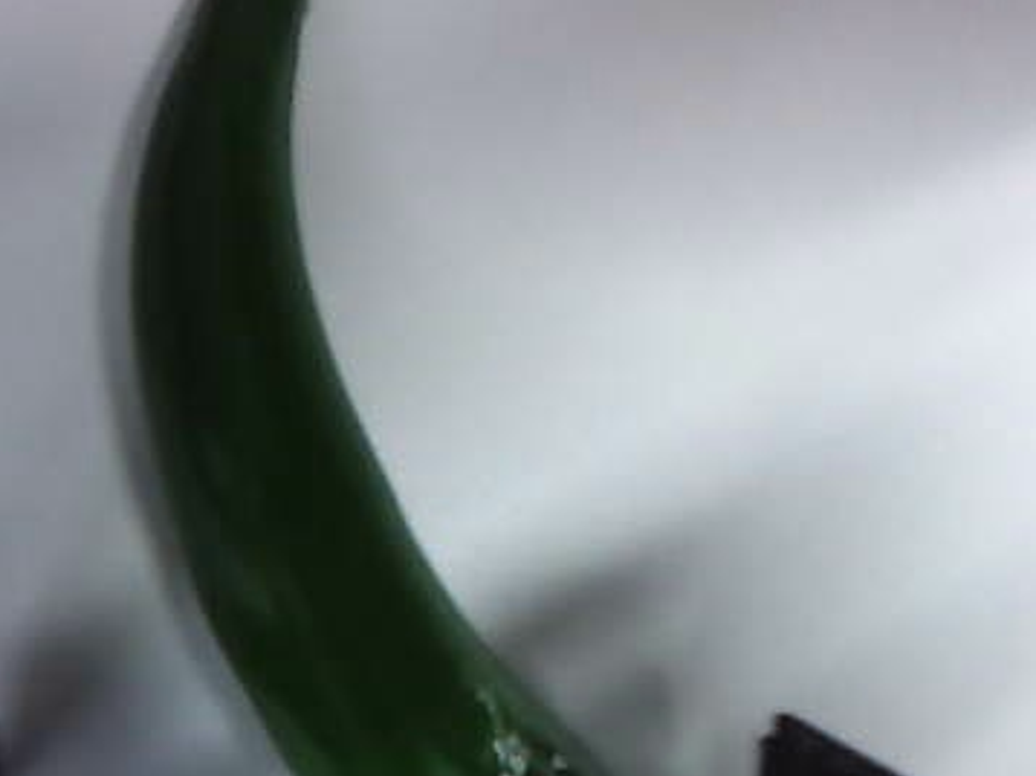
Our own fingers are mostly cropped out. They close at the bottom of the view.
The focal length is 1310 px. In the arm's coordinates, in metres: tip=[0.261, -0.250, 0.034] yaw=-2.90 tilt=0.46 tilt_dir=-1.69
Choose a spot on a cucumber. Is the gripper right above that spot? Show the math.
Cucumber: at (363, 673)
Going straight down, the gripper lands at: (379, 765)
Offset right in the image ≈ -0.004 m
Offset up in the image ≈ 0.010 m
Image right, in the arm's axes = (cos(yaw), sin(yaw)) = (cos(-2.90), sin(-2.90)) = (-0.971, -0.239)
Image up, in the arm's axes = (-sin(yaw), cos(yaw)) = (0.239, -0.971)
Move = offset right × image right + offset up × image up = -0.004 × (-0.971, -0.239) + 0.010 × (0.239, -0.971) = (0.006, -0.009) m
Goal = tip + move = (0.261, -0.250) + (0.006, -0.009) = (0.267, -0.259) m
Length of the move = √(0.006² + (-0.009)²) = 0.011 m
Lined up (within 0.02 m)? 0.011 < 0.02, so yes
